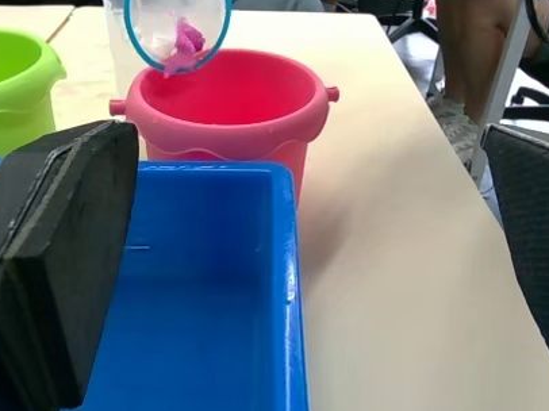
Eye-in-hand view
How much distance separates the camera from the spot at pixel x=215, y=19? Maybe 31.8 centimetres.
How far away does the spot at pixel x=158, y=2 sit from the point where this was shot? The spot at pixel x=158, y=2 sits about 31.4 centimetres away.
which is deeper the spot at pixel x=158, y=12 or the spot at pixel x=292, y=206 The spot at pixel x=158, y=12, I'd say.
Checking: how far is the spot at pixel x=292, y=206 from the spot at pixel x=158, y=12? 16.1 centimetres or so.
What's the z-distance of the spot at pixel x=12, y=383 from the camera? About 6.3 centimetres from the camera.
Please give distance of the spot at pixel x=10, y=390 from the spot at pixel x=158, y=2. ~29.2 centimetres
